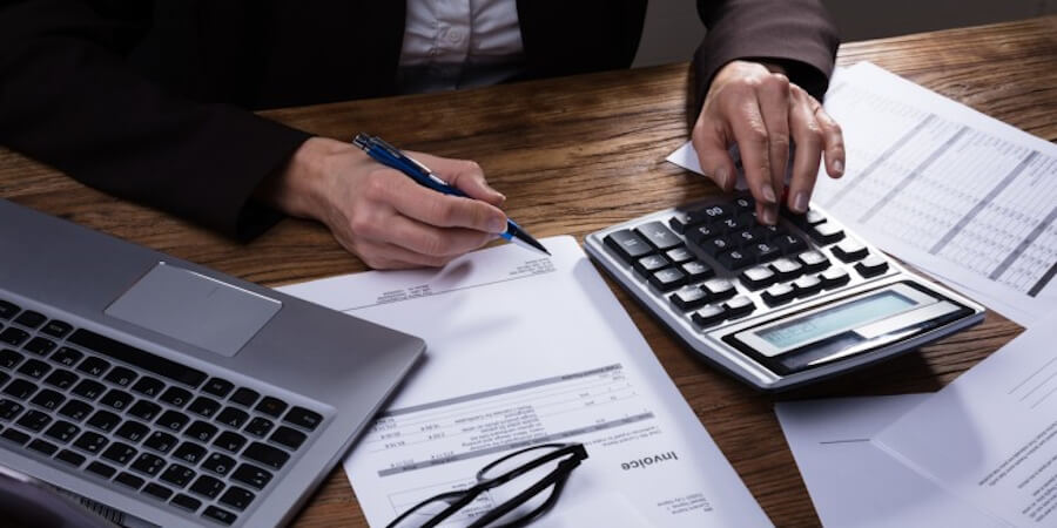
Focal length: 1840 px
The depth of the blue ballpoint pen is 95 cm.
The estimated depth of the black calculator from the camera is 91 cm.
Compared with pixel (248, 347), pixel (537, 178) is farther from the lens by 15 cm.
